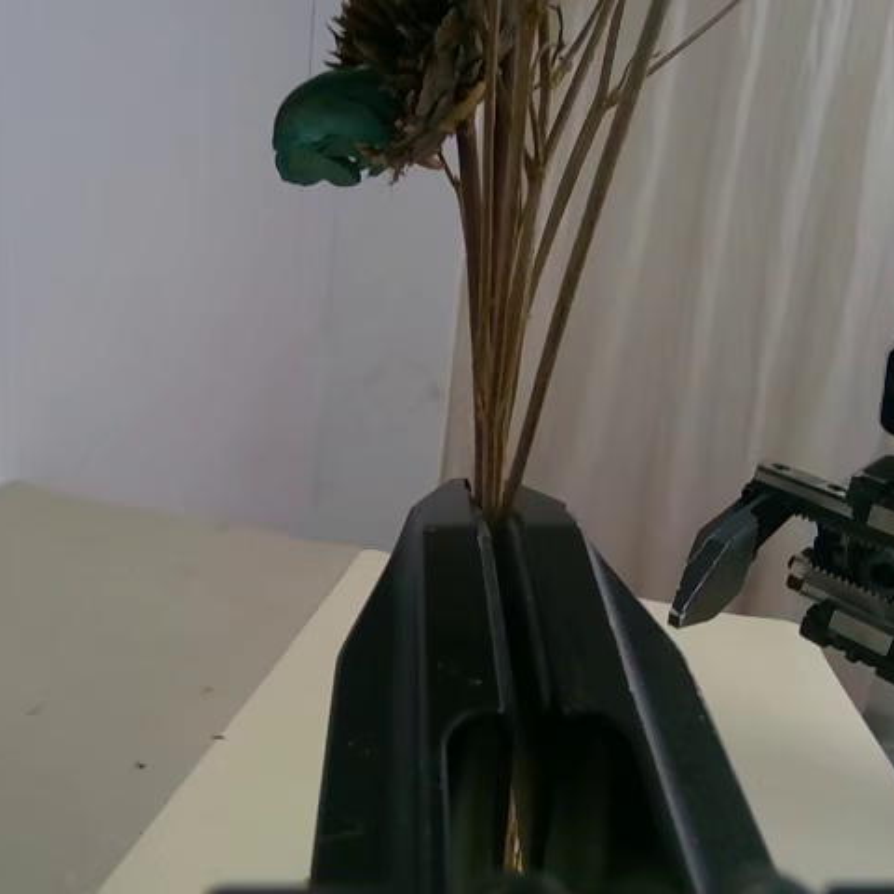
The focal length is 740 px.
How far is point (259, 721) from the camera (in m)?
0.443
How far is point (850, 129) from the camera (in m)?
1.066
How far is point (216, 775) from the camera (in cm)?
39.3
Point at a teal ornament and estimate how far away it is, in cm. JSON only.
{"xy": [336, 125], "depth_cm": 9.6}
